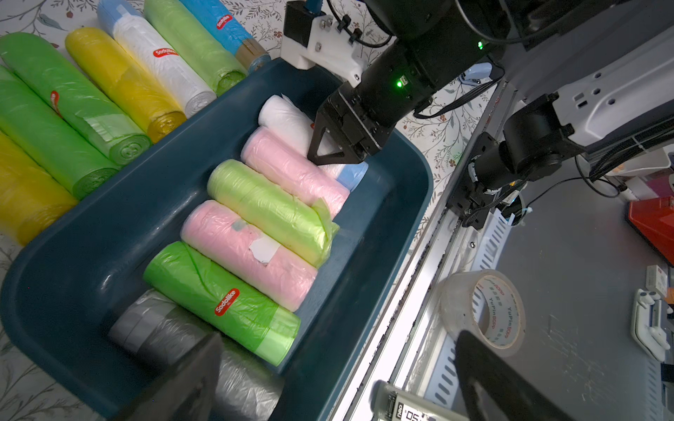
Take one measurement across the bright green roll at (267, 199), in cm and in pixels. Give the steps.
Physical size ≈ 14.0 cm
Opposite edges: (218, 166), (331, 242)
Size in the image = sqrt((331 - 218)^2 + (242 - 166)^2) = 136 px
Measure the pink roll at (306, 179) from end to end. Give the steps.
Physical size ≈ 12.8 cm
Opposite edges: (248, 140), (343, 204)
Size in the image = sqrt((343 - 248)^2 + (204 - 140)^2) = 115 px
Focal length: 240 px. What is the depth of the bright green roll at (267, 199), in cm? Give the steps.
Depth = focal length * physical size / size in the image = 240 * 14.0 / 136 = 24.7 cm
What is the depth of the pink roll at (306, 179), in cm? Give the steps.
Depth = focal length * physical size / size in the image = 240 * 12.8 / 115 = 26.7 cm
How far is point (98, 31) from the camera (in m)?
0.263
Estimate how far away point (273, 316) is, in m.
0.222
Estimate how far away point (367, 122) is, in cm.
22.4
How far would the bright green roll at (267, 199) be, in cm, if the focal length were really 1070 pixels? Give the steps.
Depth = focal length * physical size / size in the image = 1070 * 14.0 / 136 = 110.1 cm
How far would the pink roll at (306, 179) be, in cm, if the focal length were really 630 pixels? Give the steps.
Depth = focal length * physical size / size in the image = 630 * 12.8 / 115 = 70.1 cm
